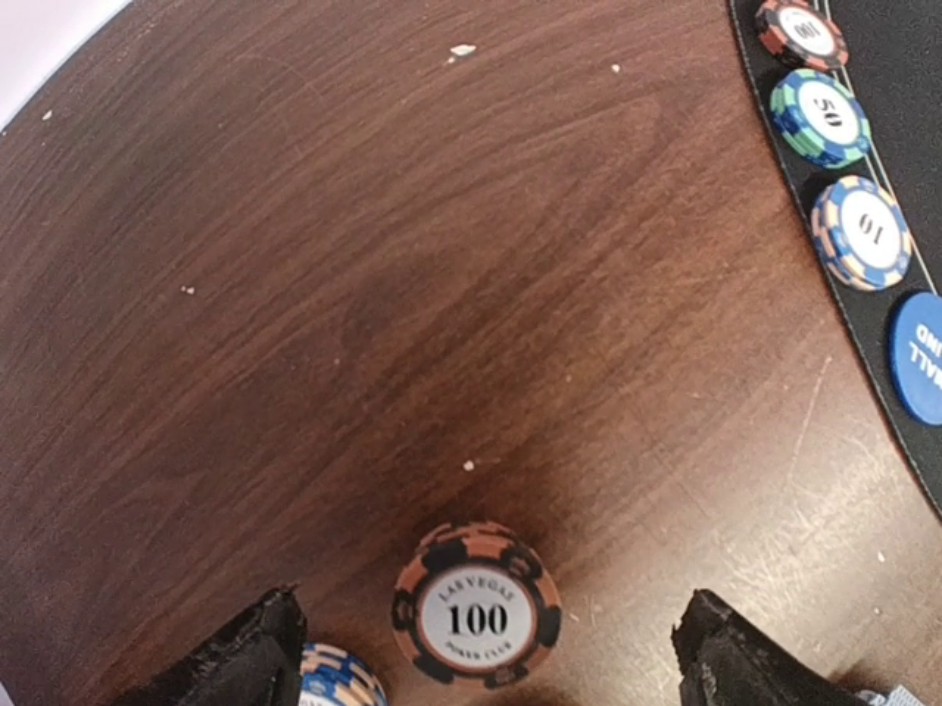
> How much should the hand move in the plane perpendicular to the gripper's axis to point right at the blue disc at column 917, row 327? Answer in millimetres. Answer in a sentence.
The move is 155 mm to the right and 46 mm up.
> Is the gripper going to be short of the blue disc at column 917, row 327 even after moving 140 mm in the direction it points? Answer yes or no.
No
